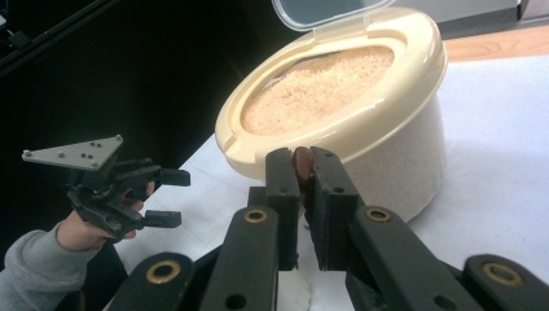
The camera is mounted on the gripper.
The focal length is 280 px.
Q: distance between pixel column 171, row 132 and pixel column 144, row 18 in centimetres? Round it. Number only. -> 46
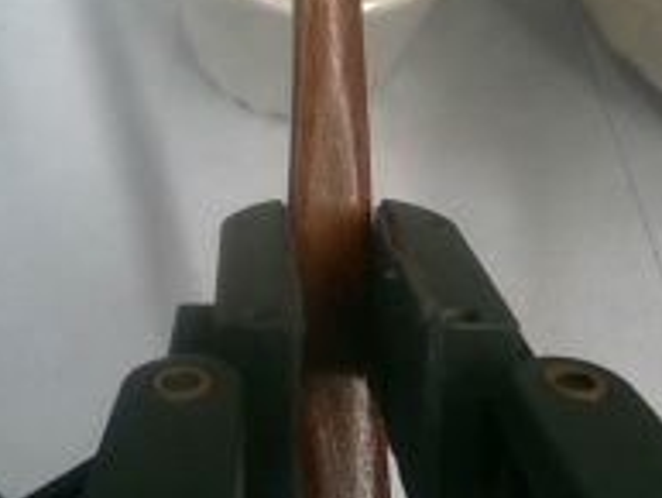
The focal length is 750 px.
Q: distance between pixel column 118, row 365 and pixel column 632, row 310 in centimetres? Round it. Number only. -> 14
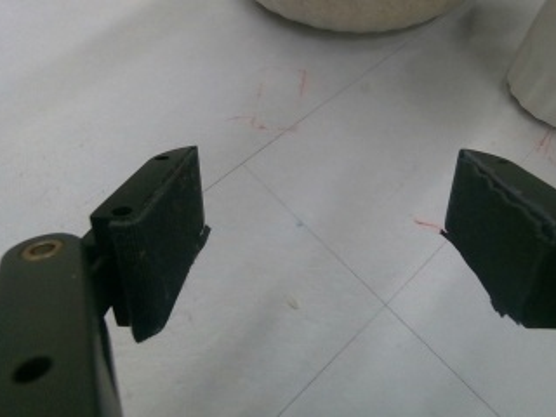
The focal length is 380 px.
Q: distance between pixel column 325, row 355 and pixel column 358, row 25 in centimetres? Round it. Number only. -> 17
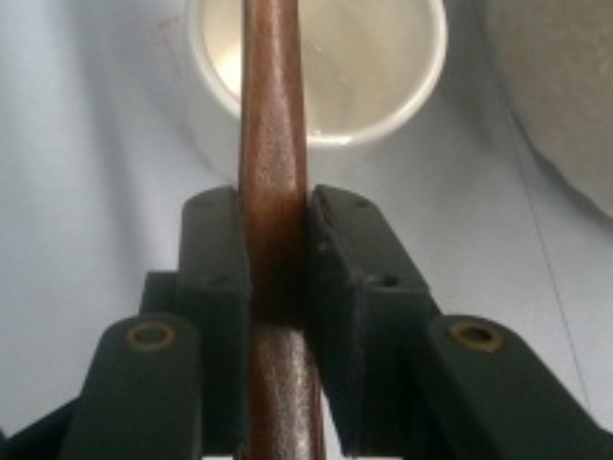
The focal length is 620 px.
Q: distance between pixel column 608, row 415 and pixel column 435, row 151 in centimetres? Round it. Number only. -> 10
